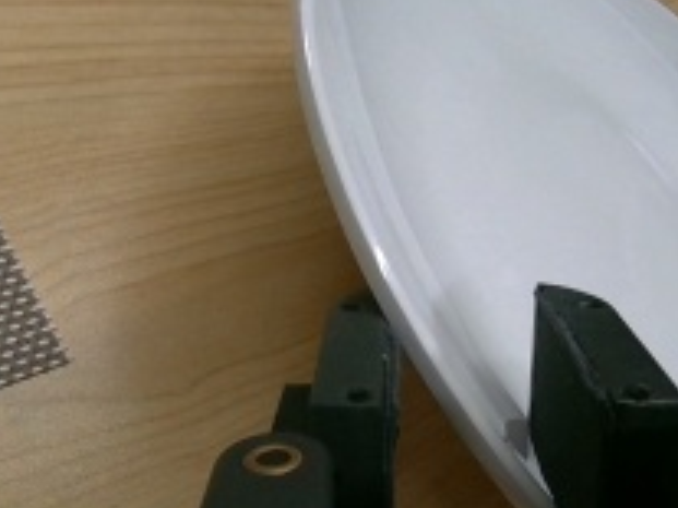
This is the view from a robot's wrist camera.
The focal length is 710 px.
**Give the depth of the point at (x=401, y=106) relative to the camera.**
approx. 17.3 centimeters

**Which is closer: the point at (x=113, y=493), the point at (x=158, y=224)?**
the point at (x=113, y=493)

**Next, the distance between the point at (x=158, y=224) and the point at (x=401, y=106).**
approx. 6.5 centimeters

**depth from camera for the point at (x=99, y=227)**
approx. 13.8 centimeters

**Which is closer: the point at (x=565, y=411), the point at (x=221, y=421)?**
the point at (x=565, y=411)

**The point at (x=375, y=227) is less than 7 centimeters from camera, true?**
no

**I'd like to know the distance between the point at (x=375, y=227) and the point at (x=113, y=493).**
approx. 6.1 centimeters

